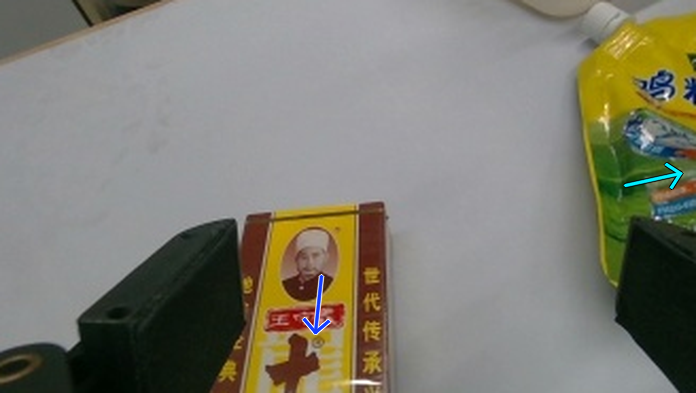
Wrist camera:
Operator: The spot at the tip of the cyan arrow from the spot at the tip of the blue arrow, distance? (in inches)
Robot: 5.8 inches
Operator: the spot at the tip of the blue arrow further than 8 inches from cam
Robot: no
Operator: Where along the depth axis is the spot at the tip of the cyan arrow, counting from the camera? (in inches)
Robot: 6.5 inches
